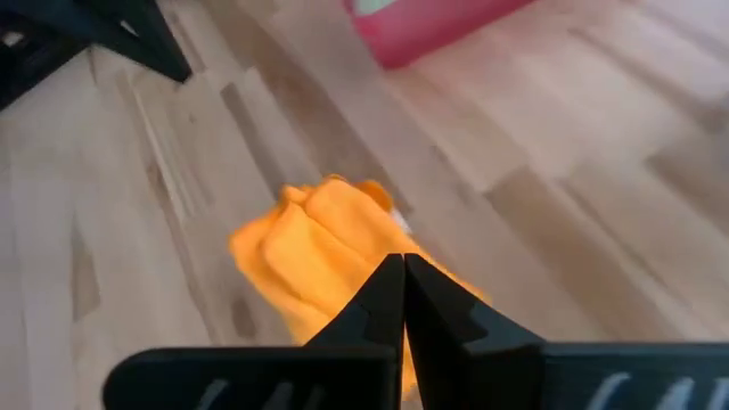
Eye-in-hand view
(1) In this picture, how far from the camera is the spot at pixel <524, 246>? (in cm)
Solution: 24.0 centimeters.
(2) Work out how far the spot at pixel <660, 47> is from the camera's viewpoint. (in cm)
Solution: 26.2 centimeters.
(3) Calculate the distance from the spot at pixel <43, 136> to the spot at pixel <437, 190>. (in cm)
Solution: 47.9 centimeters.
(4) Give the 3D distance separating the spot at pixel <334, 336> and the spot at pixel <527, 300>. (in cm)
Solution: 20.0 centimeters.
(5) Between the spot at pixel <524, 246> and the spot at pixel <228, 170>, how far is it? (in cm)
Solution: 25.6 centimeters.
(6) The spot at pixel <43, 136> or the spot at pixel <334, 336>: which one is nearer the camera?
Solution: The spot at pixel <334, 336>.
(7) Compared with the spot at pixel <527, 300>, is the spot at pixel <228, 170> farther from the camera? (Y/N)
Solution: Y.
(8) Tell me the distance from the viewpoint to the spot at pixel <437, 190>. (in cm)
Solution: 27.1 centimeters.
